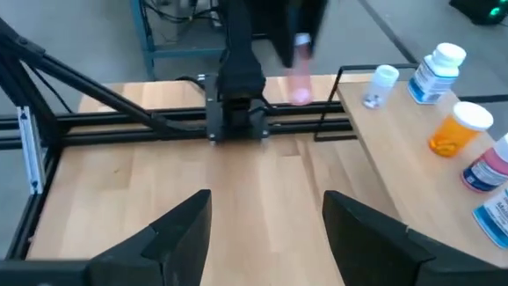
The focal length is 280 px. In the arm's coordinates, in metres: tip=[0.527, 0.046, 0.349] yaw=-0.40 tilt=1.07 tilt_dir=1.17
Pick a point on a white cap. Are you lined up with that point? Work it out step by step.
White cap: pixel (473, 117)
Where the gripper would land if lowered vertically: below the picture
Offset right in the picture ≈ 0.280 m
Offset up in the picture ≈ 0.208 m
Picture right, in the arm's axes = (cos(yaw), sin(yaw)) = (cos(-0.40), sin(-0.40)) = (0.921, -0.389)
Picture up, in the arm's axes = (-sin(yaw), cos(yaw)) = (0.389, 0.921)
Move = offset right × picture right + offset up × picture up = 0.280 × (0.921, -0.389) + 0.208 × (0.389, 0.921) = (0.339, 0.083) m
Goal = tip + move = (0.527, 0.046) + (0.339, 0.083) = (0.866, 0.129) m
Distance to move = √(0.339² + 0.083²) = 0.349 m
Lined up (within 0.02 m)? 0.349 ≥ 0.02, so no
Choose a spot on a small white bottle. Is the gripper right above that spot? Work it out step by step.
Small white bottle: pixel (385, 76)
Where the gripper would land if lowered vertically: below the picture
Offset right in the picture ≈ 0.205 m
Offset up in the picture ≈ 0.304 m
Picture right, in the arm's axes = (cos(yaw), sin(yaw)) = (cos(-0.40), sin(-0.40)) = (0.921, -0.389)
Picture up, in the arm's axes = (-sin(yaw), cos(yaw)) = (0.389, 0.921)
Move = offset right × picture right + offset up × picture up = 0.205 × (0.921, -0.389) + 0.304 × (0.389, 0.921) = (0.307, 0.200) m
Goal = tip + move = (0.527, 0.046) + (0.307, 0.200) = (0.834, 0.246) m
Distance to move = √(0.307² + 0.200²) = 0.366 m
Lined up (within 0.02 m)? 0.366 ≥ 0.02, so no
